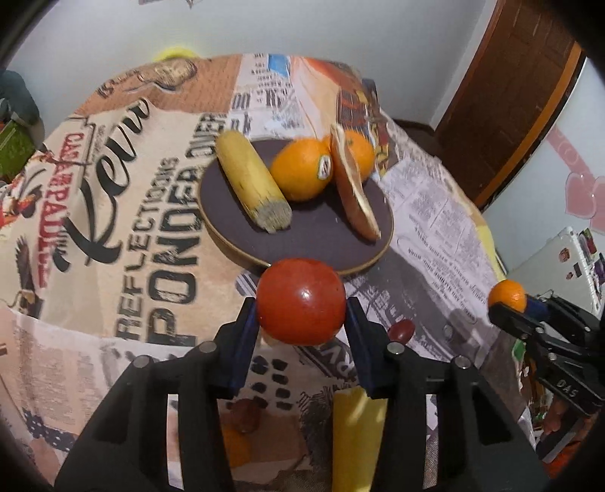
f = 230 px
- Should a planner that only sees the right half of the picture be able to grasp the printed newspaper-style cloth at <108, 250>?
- no
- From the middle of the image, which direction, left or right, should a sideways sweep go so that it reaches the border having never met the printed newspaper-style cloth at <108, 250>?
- right
